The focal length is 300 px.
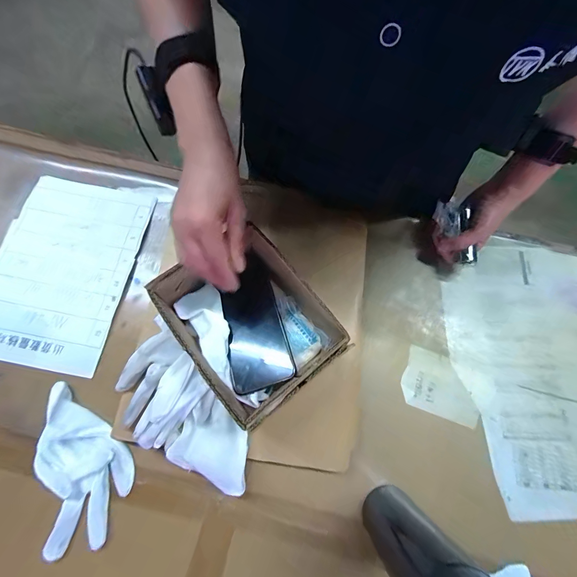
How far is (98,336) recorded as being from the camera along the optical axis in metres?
0.439

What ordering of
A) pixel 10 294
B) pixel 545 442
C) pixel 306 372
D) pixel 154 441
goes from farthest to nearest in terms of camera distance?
1. pixel 10 294
2. pixel 545 442
3. pixel 154 441
4. pixel 306 372

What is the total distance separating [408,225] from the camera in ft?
1.650

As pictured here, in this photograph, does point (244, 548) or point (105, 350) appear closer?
point (244, 548)

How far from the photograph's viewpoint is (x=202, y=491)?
404 millimetres

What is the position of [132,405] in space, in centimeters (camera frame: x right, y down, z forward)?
(-19.4, 14.6, 37.5)

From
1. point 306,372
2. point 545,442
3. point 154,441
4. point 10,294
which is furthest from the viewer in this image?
point 10,294

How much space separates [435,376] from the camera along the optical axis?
43.9 centimetres

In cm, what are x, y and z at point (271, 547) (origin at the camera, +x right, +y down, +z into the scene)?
(-2.2, 33.4, 38.8)

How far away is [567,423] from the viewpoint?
1.347 ft

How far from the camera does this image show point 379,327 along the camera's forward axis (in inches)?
18.16

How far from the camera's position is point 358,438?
0.413 meters

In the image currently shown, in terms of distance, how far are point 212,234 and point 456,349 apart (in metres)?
0.389

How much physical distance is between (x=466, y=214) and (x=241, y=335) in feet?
1.243

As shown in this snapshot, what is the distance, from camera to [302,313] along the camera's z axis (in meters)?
0.422

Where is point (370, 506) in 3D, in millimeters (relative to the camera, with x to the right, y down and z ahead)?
(103, 273, 378)

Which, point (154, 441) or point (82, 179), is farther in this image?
point (82, 179)

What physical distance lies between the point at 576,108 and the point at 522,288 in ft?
0.817

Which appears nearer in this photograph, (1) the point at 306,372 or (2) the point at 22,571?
(1) the point at 306,372

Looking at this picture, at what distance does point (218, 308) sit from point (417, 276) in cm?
31.3

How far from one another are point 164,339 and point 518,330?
52.2cm

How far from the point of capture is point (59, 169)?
1.746 feet

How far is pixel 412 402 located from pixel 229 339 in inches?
10.78
